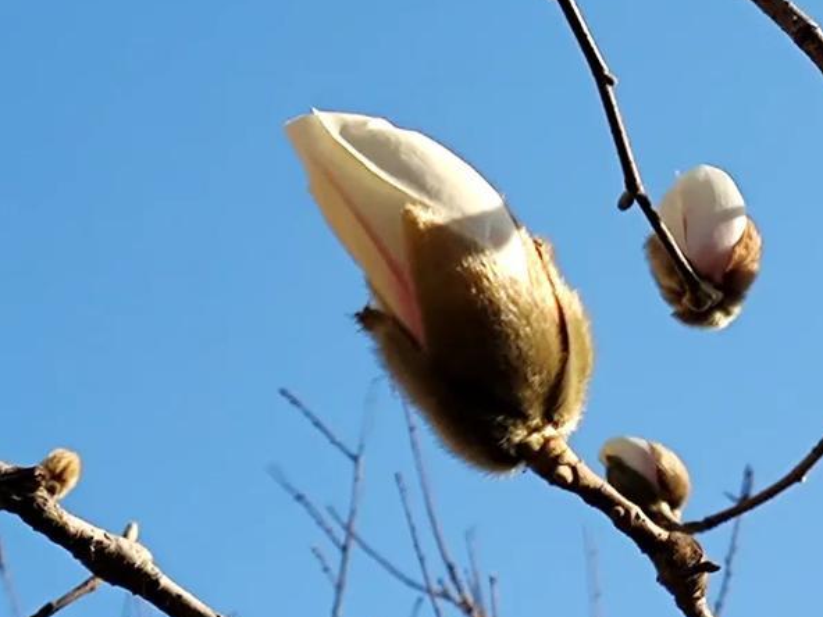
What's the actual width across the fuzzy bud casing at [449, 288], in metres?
0.027 metres
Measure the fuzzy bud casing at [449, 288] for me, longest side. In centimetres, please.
5.4 centimetres
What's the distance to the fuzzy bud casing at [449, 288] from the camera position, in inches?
17.8 inches
